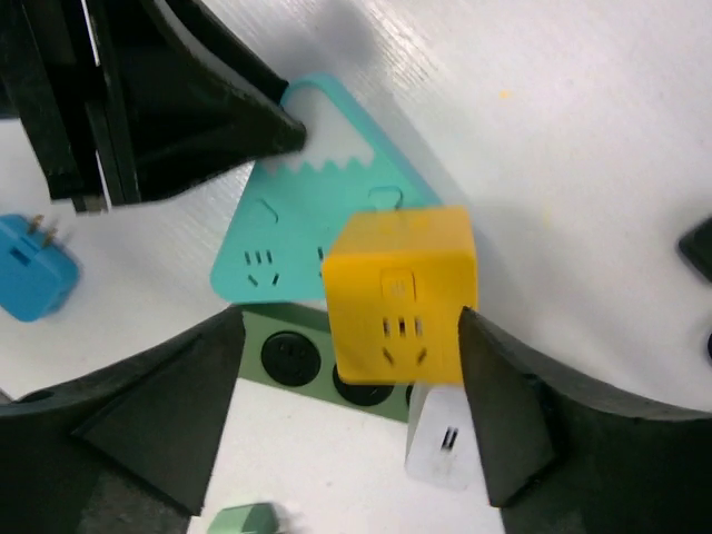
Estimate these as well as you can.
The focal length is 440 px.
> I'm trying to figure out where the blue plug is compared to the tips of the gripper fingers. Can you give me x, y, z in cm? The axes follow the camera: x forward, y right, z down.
(13.6, -21.0, -1.3)
